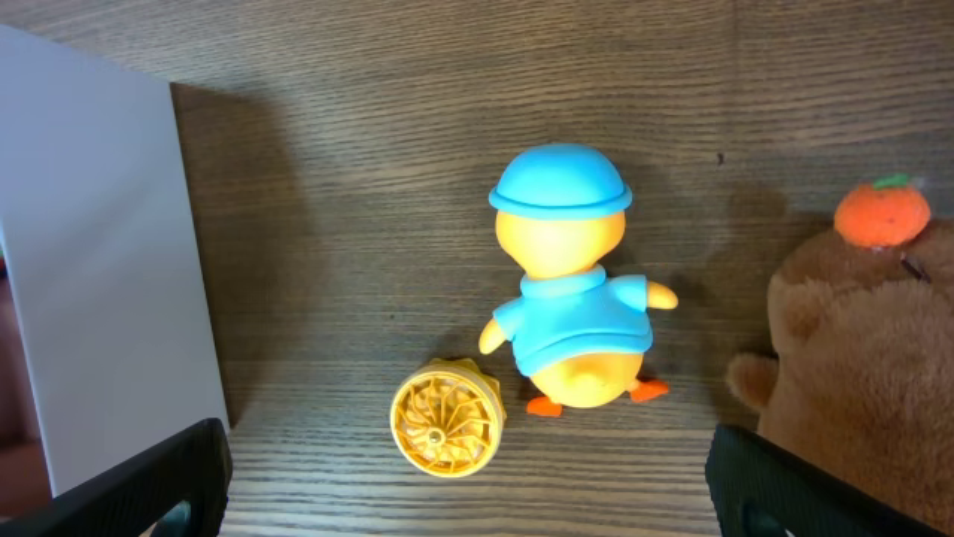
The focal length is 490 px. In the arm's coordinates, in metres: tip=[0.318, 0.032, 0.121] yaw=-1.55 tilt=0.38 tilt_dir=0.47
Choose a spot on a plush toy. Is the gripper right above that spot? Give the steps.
Plush toy: at (850, 397)
Spot straight below the gripper: (515, 333)
Offset right in the picture ~ 0.104 m
Offset up in the picture ~ -0.008 m
Picture right, in the arm's axes = (cos(yaw), sin(yaw)) = (cos(-1.55), sin(-1.55)) = (0.021, -1.000)
Picture up, in the arm's axes = (-sin(yaw), cos(yaw)) = (1.000, 0.021)
Move = offset right * picture right + offset up * picture up = 0.104 * (0.021, -1.000) + (-0.008) * (1.000, 0.021) = (-0.006, -0.104) m
Goal = tip + move = (0.318, 0.032) + (-0.006, -0.104) = (0.312, -0.072) m
Length of the move = sqrt((-0.006)**2 + (-0.104)**2) = 0.104 m
Lined up (within 0.02 m)? 0.104 >= 0.02, so no
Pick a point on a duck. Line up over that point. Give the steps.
Duck: at (574, 322)
Spot straight below the gripper: (515, 333)
Offset right in the picture ~ 0.022 m
Offset up in the picture ~ 0.008 m
Picture right, in the arm's axes = (cos(yaw), sin(yaw)) = (cos(-1.55), sin(-1.55)) = (0.021, -1.000)
Picture up, in the arm's axes = (-sin(yaw), cos(yaw)) = (1.000, 0.021)
Move = offset right * picture right + offset up * picture up = 0.022 * (0.021, -1.000) + 0.008 * (1.000, 0.021) = (0.008, -0.022) m
Goal = tip + move = (0.318, 0.032) + (0.008, -0.022) = (0.326, 0.010) m
Length of the move = sqrt(0.008**2 + (-0.022)**2) = 0.023 m
Lined up already (within 0.02 m)? 0.023 >= 0.02, so no
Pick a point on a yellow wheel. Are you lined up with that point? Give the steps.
Yellow wheel: at (449, 415)
Spot straight below the gripper: (515, 333)
Offset right in the picture ~ -0.030 m
Offset up in the picture ~ -0.040 m
Picture right, in the arm's axes = (cos(yaw), sin(yaw)) = (cos(-1.55), sin(-1.55)) = (0.021, -1.000)
Picture up, in the arm's axes = (-sin(yaw), cos(yaw)) = (1.000, 0.021)
Move = offset right * picture right + offset up * picture up = -0.030 * (0.021, -1.000) + (-0.040) * (1.000, 0.021) = (-0.041, 0.029) m
Goal = tip + move = (0.318, 0.032) + (-0.041, 0.029) = (0.277, 0.061) m
Length of the move = sqrt((-0.041)**2 + 0.029**2) = 0.050 m
Lined up (within 0.02 m)? 0.050 >= 0.02, so no
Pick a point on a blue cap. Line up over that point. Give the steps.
Blue cap: at (561, 184)
Spot straight below the gripper: (515, 333)
Offset right in the picture ~ 0.016 m
Offset up in the picture ~ 0.058 m
Picture right, in the arm's axes = (cos(yaw), sin(yaw)) = (cos(-1.55), sin(-1.55)) = (0.021, -1.000)
Picture up, in the arm's axes = (-sin(yaw), cos(yaw)) = (1.000, 0.021)
Move = offset right * picture right + offset up * picture up = 0.016 * (0.021, -1.000) + 0.058 * (1.000, 0.021) = (0.058, -0.015) m
Goal = tip + move = (0.318, 0.032) + (0.058, -0.015) = (0.376, 0.017) m
Length of the move = sqrt(0.058**2 + (-0.015)**2) = 0.060 m
Lined up already (within 0.02 m)? 0.060 >= 0.02, so no
